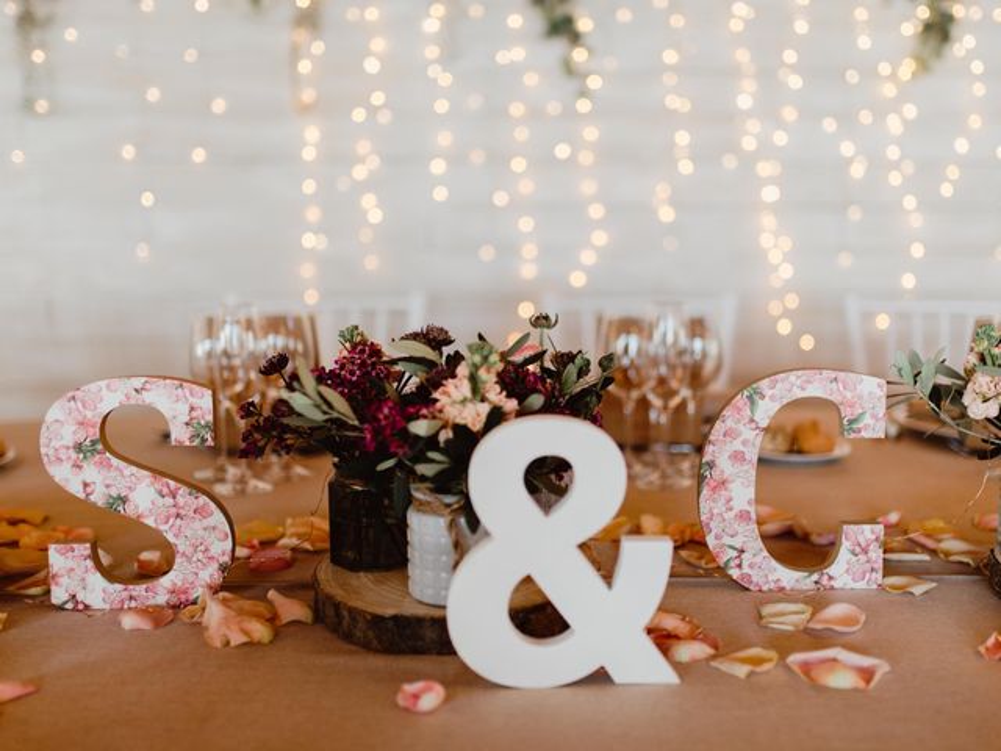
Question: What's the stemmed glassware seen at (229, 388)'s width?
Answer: approximately 0.2 ft

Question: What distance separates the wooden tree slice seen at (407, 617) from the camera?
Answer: approximately 3.9 ft

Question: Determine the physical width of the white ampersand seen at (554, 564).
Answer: approximately 0.6 ft

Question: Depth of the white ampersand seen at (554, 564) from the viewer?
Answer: approximately 3.8 ft

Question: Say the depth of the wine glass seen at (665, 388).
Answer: approximately 5.5 ft

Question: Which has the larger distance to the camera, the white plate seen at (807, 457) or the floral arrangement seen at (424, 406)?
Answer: the white plate

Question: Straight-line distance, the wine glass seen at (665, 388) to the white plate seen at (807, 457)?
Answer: approximately 0.6 ft

